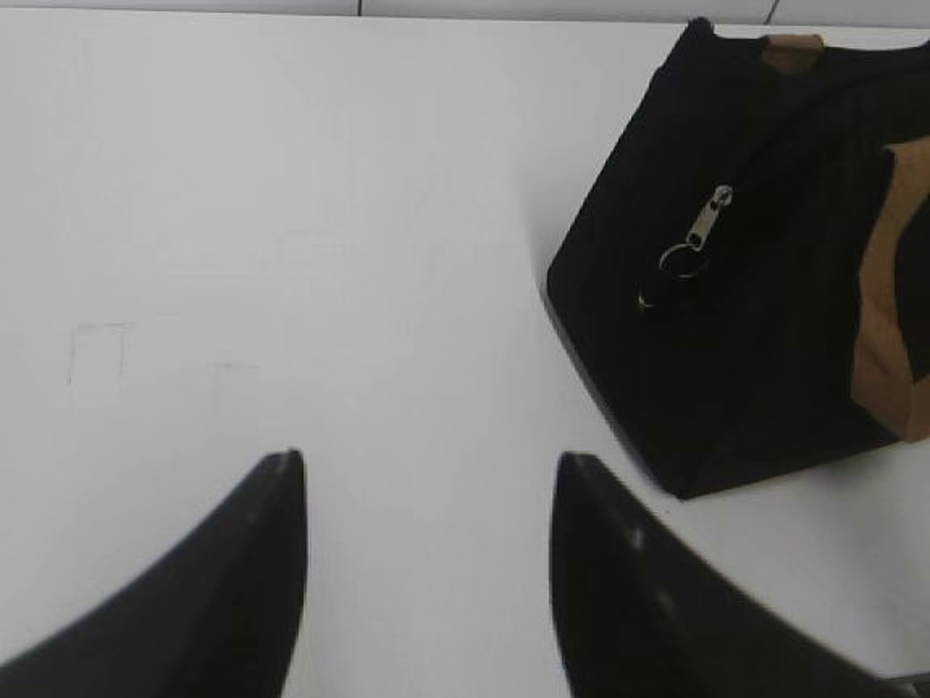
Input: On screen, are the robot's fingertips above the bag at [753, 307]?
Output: No.
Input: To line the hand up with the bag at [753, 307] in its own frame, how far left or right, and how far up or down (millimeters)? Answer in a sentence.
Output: It's 129 mm right and 40 mm down.
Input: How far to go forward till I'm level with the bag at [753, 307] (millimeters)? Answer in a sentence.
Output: The bag at [753, 307] is 192 mm ahead.
